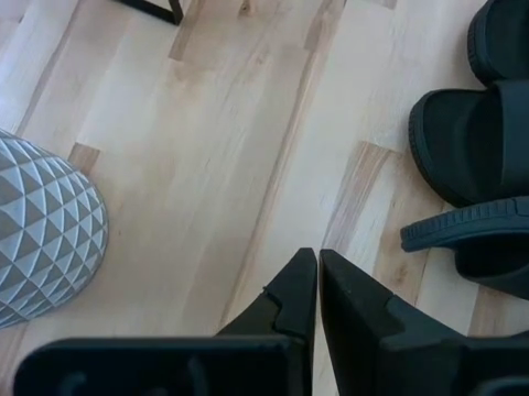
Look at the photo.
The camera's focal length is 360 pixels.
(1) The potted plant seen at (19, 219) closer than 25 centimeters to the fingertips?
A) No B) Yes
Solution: B
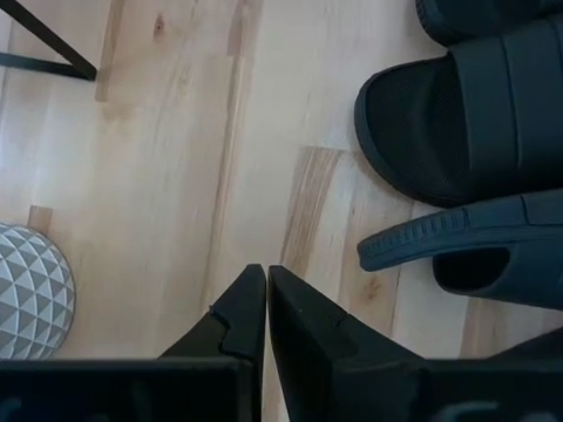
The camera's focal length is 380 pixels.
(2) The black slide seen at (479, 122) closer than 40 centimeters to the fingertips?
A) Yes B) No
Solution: A
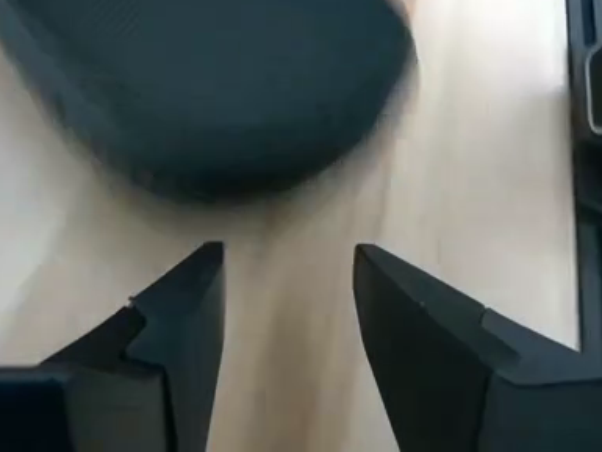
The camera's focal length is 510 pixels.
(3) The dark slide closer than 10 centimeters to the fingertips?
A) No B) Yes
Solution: B
